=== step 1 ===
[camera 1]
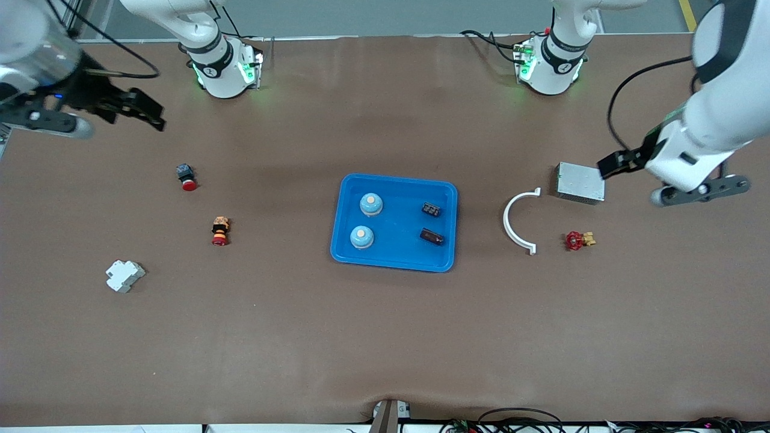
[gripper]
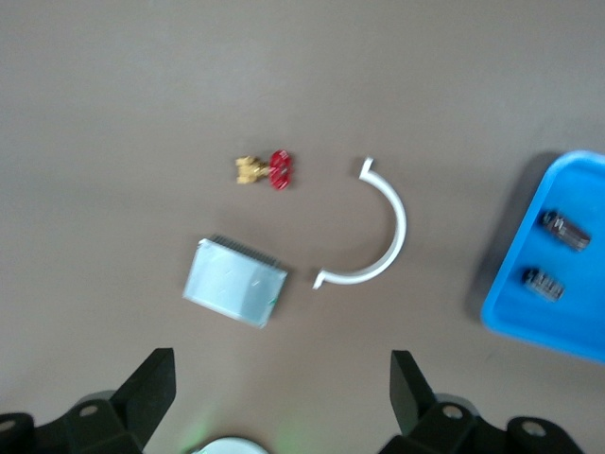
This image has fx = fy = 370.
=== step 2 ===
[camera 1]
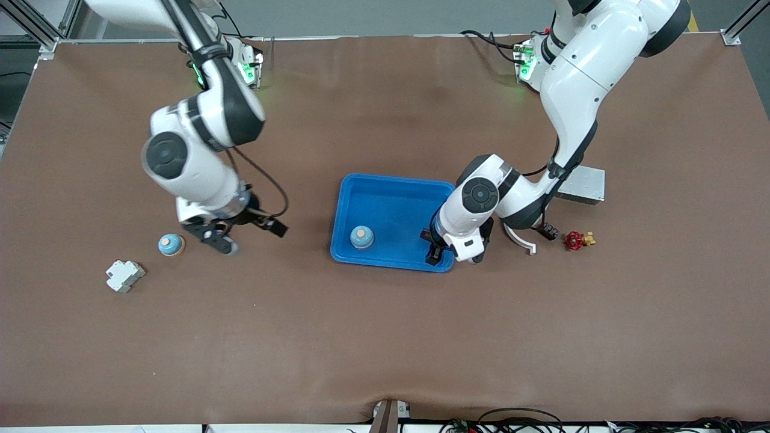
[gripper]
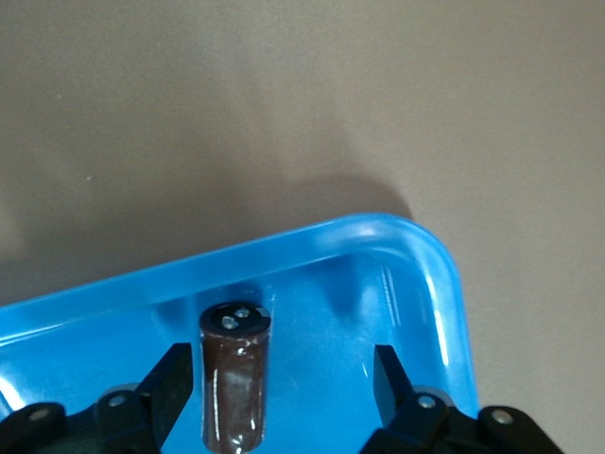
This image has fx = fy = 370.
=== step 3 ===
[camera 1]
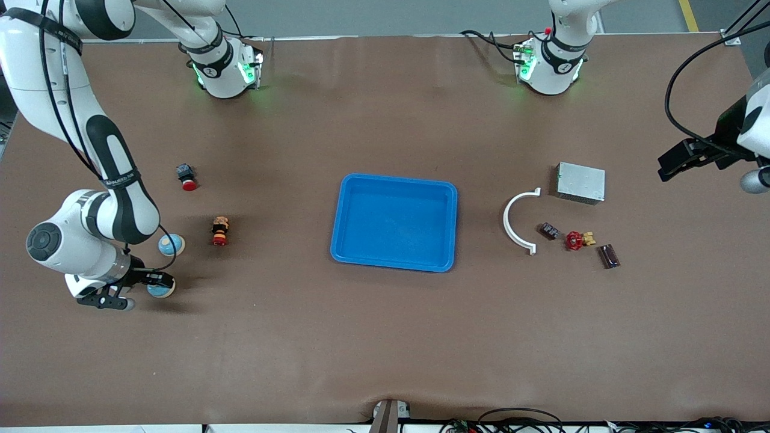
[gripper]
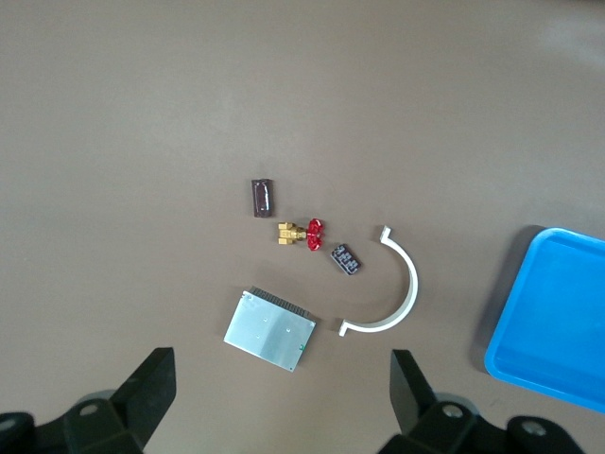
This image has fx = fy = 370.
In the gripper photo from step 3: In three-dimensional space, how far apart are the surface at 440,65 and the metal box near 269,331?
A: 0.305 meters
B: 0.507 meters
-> B
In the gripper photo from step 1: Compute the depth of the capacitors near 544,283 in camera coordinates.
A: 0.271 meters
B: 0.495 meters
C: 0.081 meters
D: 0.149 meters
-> B
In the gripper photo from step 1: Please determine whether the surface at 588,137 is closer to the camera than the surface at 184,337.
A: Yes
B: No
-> A
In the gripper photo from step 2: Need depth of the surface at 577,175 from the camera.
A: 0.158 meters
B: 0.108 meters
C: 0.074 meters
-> A
